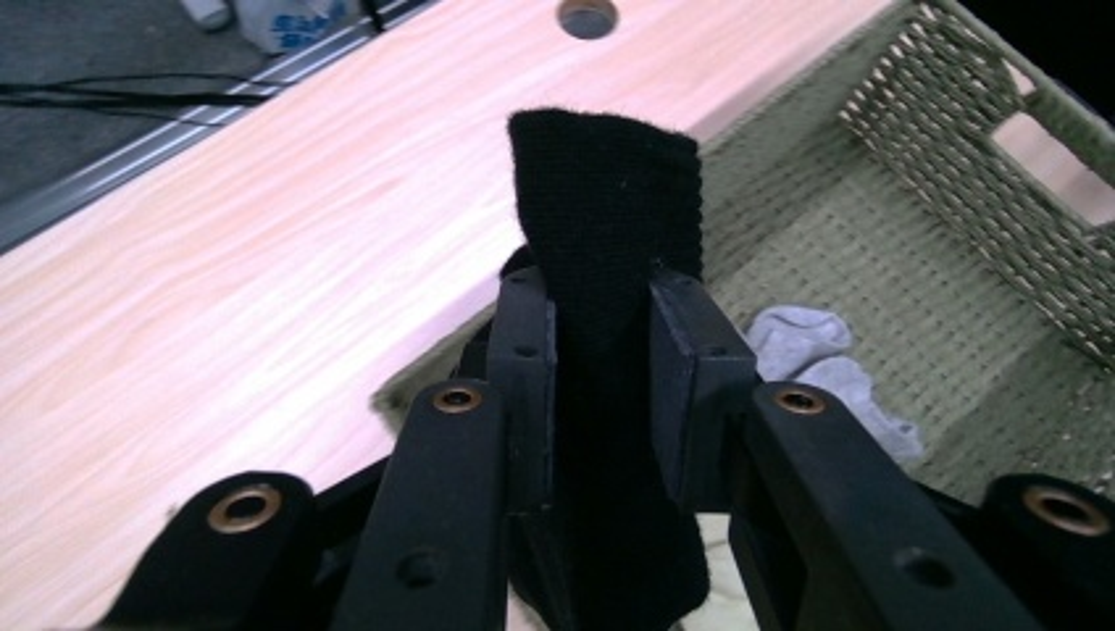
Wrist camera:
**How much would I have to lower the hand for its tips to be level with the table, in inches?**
10.2

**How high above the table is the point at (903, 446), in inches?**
1.7

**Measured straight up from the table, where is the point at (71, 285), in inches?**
0.0

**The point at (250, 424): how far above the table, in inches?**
0.0

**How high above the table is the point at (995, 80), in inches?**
4.2

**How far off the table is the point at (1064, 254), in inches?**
2.2

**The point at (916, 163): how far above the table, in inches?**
1.2

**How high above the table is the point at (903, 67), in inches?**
3.0

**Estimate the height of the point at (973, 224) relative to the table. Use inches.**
1.0

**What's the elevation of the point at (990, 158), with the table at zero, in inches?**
2.7

